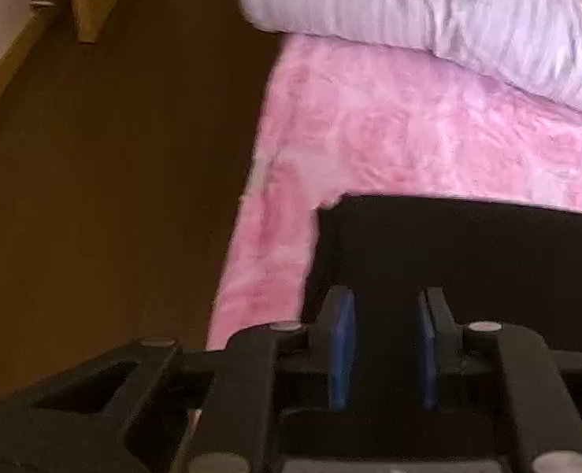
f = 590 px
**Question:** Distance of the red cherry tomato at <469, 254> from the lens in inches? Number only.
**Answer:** Can't see any red cherry tomato

**Question:** Work out which of the surface at <506, 395> and the surface at <263, 304> is closer to the camera.
**Answer:** surface at <506, 395>

**Question:** Can you see a pale striped duvet? Answer yes or no.
**Answer:** Yes

**Question:** How far is the surface at <578, 17> from where the picture was taken in inches? Number only.
**Answer:** 23.1

